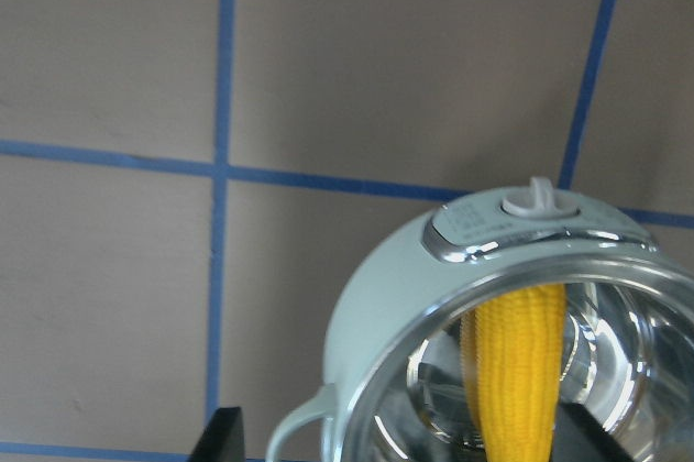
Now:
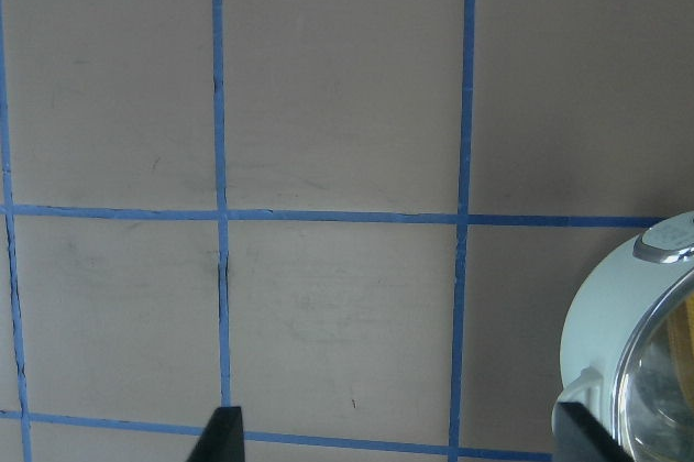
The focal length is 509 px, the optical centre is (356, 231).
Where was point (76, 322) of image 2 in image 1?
out of view
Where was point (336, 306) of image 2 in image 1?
out of view
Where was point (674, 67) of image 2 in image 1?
out of view
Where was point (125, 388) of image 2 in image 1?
out of view
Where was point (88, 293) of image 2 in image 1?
out of view
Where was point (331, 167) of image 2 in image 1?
out of view
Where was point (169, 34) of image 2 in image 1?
out of view
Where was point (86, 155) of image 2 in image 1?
out of view
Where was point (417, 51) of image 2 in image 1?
out of view
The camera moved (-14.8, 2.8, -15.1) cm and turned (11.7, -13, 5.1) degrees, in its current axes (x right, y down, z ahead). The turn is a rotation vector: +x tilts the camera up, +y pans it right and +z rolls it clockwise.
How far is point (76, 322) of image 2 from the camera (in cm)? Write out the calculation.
In image 1: out of view, so can't triangulate
Depth by eye ≈ 55.7 cm
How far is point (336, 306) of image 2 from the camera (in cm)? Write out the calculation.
In image 1: out of view, so can't triangulate
Depth by eye ≈ 51.7 cm
